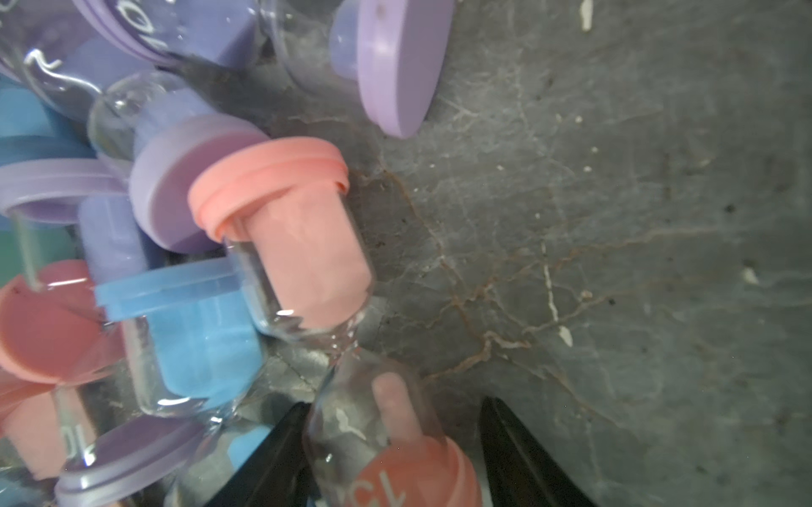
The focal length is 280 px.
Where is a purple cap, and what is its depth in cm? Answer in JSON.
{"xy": [170, 162], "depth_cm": 7.2}
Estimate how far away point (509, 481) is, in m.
0.068
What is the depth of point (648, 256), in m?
0.083
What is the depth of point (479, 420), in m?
0.095
